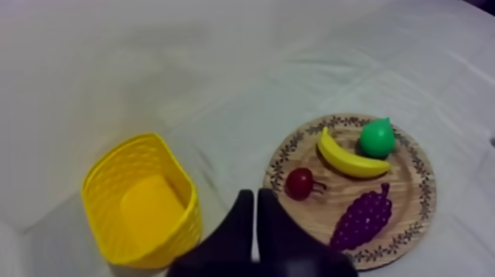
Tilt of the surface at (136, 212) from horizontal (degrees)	2
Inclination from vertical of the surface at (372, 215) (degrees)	77
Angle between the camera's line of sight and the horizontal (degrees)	49
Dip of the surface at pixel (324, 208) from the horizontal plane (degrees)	1
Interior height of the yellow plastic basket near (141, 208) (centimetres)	10.8
